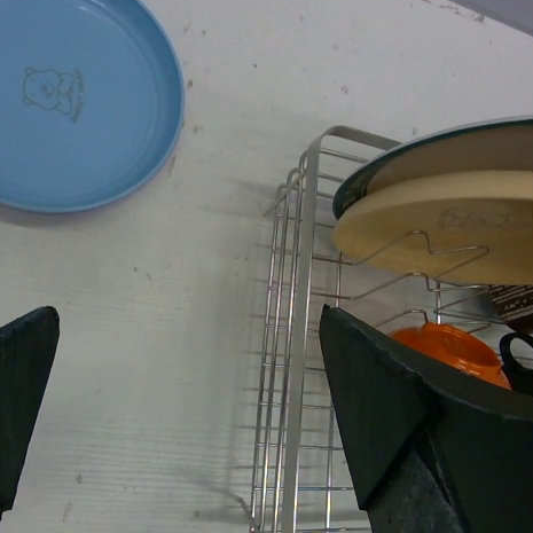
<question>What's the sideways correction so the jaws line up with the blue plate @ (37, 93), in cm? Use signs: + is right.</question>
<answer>-11.9</answer>
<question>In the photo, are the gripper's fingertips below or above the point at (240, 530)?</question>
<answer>above</answer>
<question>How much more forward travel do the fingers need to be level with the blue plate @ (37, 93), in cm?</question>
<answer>23.5</answer>
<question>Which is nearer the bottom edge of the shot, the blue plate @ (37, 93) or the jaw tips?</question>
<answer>the jaw tips</answer>
